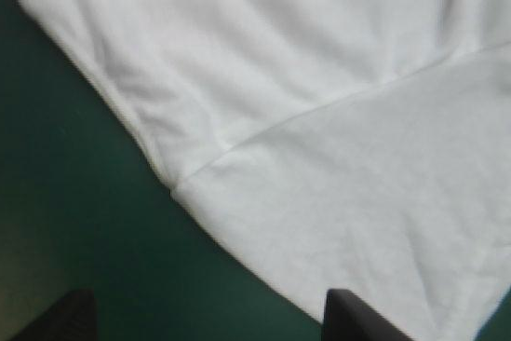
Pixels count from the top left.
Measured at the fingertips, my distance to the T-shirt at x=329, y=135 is 15 centimeters.
